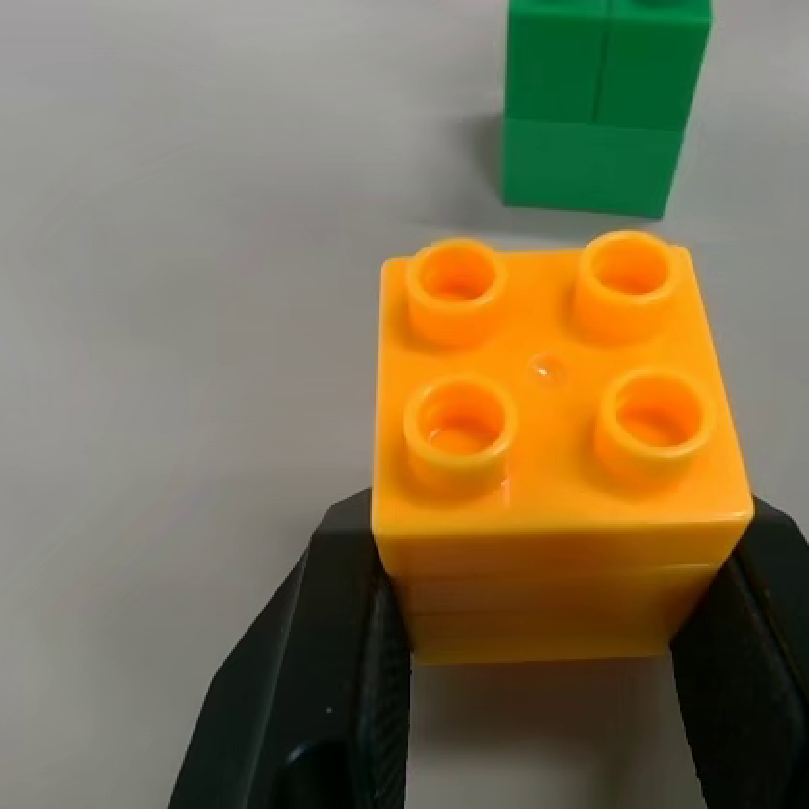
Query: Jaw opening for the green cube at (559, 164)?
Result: Roughly 1.6 cm.
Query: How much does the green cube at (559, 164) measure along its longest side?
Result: Roughly 3.0 cm.
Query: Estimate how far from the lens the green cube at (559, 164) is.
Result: Roughly 13.7 cm.
